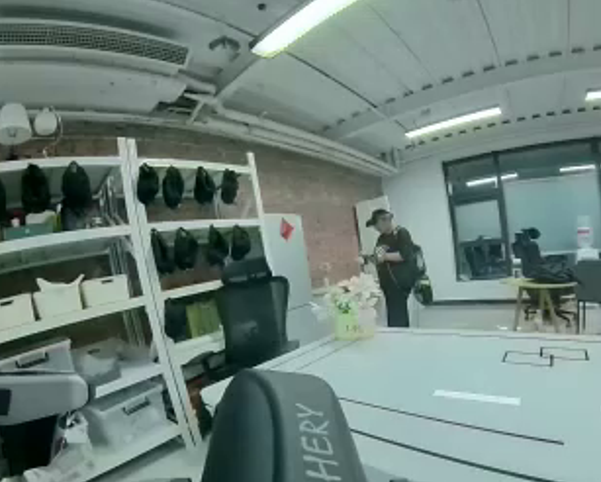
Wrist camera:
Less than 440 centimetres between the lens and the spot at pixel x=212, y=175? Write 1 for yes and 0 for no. 1
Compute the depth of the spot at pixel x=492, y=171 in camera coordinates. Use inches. 187.9 inches
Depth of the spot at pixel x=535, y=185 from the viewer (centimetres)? 420.7 centimetres
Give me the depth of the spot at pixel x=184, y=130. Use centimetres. 281.3 centimetres
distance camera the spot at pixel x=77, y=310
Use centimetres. 137.0 centimetres
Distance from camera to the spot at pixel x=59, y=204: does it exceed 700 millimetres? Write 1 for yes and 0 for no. 1
